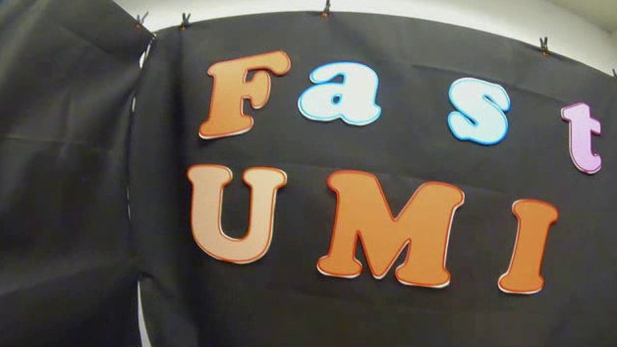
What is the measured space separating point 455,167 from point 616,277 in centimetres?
73.2

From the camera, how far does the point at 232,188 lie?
2.901ft

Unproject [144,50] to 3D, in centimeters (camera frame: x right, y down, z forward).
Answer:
(-65.9, -60.4, 106.4)

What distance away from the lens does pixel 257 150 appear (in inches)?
34.84

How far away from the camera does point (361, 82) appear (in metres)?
0.888

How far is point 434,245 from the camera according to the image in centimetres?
73.9

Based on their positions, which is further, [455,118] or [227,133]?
[227,133]

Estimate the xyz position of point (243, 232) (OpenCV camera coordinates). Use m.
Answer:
(-0.185, 0.180, 0.851)

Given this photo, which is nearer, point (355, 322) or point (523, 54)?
point (355, 322)

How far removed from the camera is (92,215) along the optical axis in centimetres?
77.3

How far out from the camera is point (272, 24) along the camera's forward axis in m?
0.999

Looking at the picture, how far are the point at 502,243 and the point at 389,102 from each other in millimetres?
545

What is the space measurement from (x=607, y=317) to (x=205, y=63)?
1.684 metres

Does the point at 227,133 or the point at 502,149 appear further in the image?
the point at 227,133

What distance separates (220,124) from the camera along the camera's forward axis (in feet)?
3.077

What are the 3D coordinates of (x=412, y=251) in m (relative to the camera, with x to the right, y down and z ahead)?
(0.264, 0.218, 0.743)

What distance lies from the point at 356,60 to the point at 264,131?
1.210 ft

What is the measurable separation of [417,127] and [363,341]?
68.6 centimetres

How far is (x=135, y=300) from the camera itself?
86.3 centimetres

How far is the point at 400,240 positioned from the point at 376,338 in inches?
12.30

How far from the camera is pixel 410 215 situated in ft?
2.508
